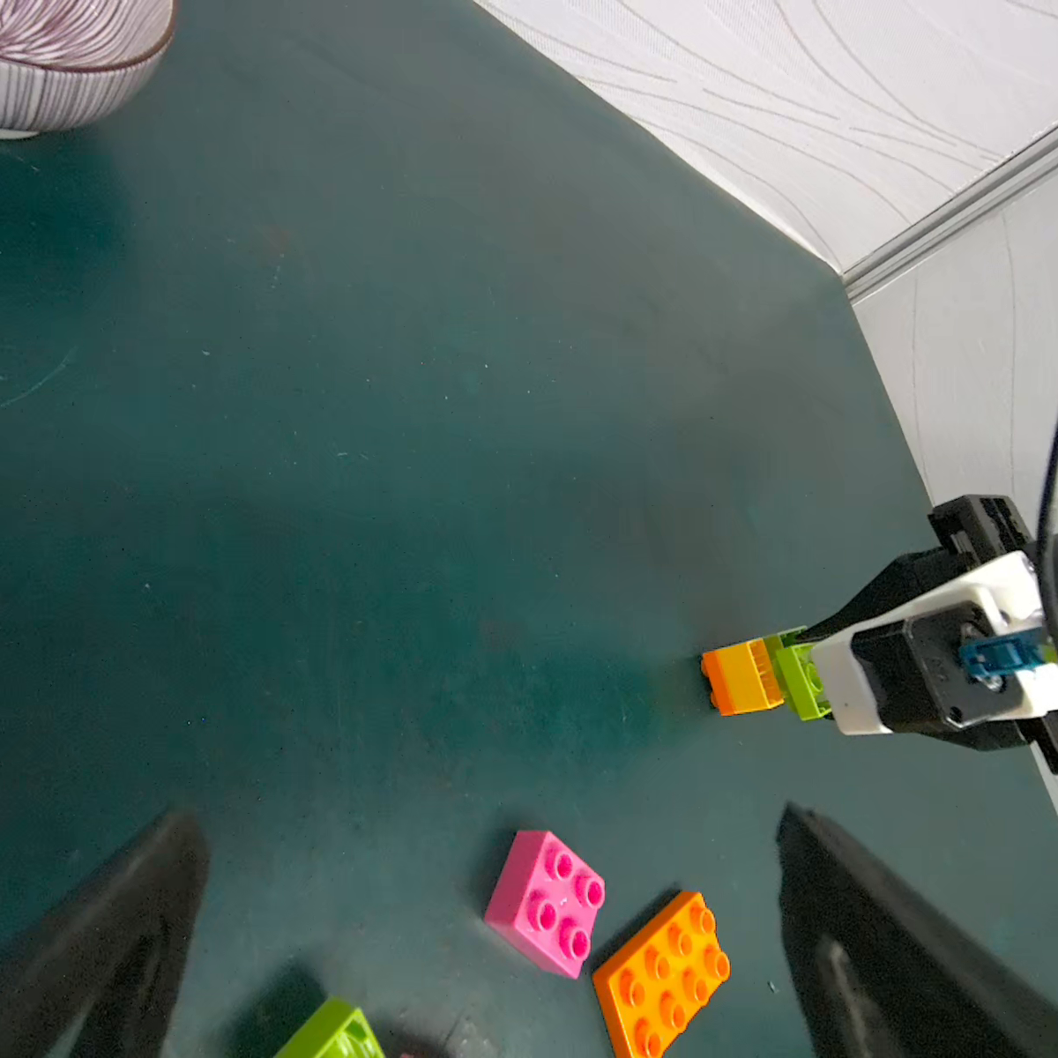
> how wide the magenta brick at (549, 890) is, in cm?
3.7 centimetres
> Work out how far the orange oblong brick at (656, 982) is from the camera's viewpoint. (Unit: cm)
22.4 centimetres
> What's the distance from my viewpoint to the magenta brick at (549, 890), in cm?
20.4 centimetres
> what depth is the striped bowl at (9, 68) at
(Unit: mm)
161 millimetres
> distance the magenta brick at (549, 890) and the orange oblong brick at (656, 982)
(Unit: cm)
6.4 centimetres
